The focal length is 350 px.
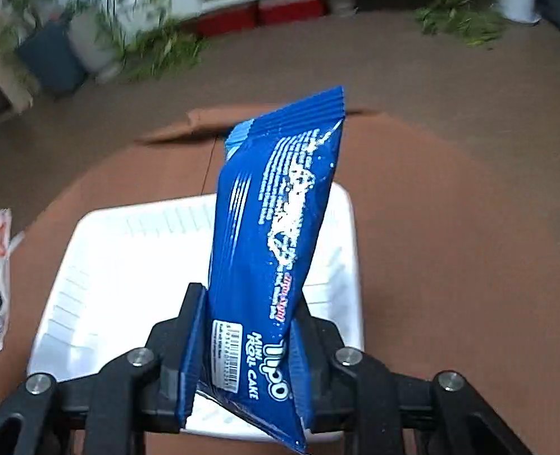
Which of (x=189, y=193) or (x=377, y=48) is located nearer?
(x=189, y=193)

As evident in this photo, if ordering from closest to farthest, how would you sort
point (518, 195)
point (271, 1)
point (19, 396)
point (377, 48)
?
point (19, 396)
point (518, 195)
point (377, 48)
point (271, 1)

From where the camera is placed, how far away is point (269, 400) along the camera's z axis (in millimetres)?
98

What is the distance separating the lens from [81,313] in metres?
0.281

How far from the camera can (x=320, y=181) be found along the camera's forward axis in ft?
0.333

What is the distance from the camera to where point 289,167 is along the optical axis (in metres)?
0.107

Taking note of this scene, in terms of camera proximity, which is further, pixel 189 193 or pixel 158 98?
pixel 158 98

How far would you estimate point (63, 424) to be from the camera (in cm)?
5.9

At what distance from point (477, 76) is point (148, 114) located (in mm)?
1408

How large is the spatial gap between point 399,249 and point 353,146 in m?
0.123

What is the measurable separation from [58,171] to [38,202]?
190 mm

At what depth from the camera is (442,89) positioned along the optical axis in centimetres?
105.7

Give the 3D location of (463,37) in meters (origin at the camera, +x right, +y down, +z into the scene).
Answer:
(0.861, -0.828, 1.221)

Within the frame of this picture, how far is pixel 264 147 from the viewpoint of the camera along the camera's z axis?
0.378 ft

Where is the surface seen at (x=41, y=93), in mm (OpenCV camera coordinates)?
(-1938, -1086, 2160)

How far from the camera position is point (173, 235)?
1.022 feet

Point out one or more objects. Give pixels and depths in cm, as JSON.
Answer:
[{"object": "blue roll cake packet", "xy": [275, 241], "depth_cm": 10.4}]

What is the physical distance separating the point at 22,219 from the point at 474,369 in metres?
1.666
